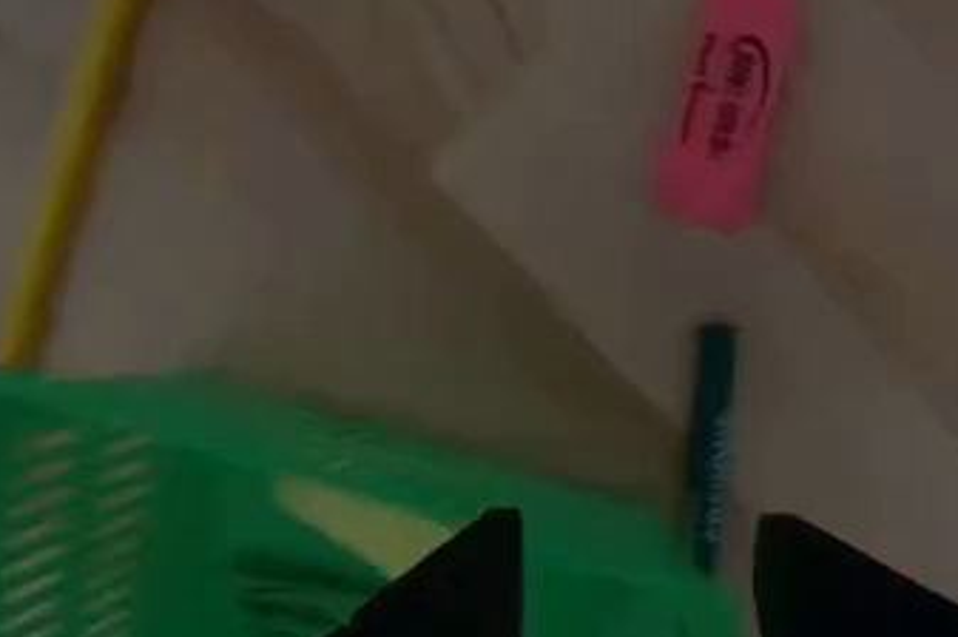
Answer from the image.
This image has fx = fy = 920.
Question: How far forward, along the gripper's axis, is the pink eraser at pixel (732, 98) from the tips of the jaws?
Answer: Roughly 11.0 cm

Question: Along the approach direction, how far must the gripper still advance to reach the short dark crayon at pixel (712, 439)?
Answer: Roughly 10.3 cm

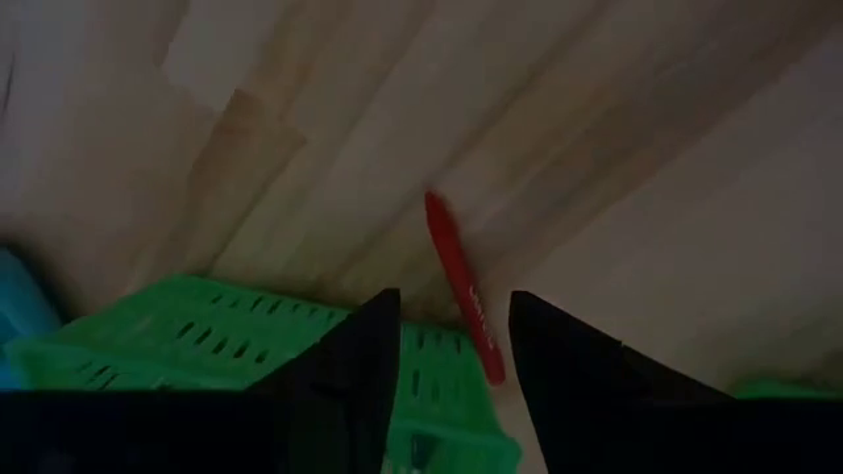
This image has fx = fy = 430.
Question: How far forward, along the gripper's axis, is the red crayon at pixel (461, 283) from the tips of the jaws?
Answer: Roughly 4.5 cm

